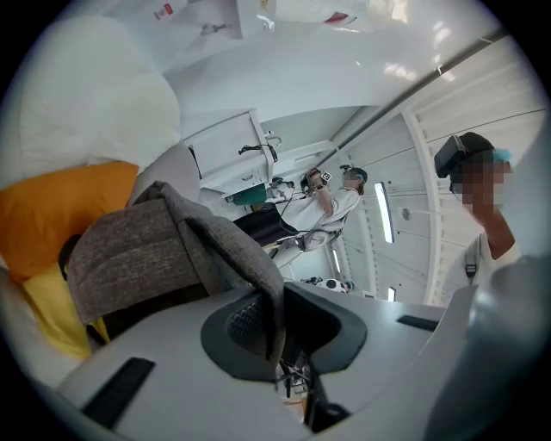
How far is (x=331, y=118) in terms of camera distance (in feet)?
5.559

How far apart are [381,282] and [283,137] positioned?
451.1 cm

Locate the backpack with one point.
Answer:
(147, 259)

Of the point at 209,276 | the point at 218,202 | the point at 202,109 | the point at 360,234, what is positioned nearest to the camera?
the point at 209,276

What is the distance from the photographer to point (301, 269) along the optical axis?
5.090 metres

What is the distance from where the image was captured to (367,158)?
7.474 ft

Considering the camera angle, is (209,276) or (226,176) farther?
(226,176)

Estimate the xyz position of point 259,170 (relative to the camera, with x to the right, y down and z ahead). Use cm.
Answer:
(-17.2, -46.4, 115.8)

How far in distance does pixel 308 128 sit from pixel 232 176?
5.572 feet

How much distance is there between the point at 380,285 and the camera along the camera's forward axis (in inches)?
121.44

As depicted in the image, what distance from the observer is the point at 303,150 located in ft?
9.085

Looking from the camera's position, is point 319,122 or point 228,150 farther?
point 319,122

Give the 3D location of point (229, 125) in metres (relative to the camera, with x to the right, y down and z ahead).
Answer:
(-0.394, -0.775, 0.881)

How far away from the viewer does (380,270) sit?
3.018m

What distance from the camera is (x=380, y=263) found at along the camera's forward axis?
296.8 centimetres

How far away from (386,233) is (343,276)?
3.764m

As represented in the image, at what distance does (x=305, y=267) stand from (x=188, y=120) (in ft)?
17.829

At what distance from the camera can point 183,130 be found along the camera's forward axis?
2.519 feet
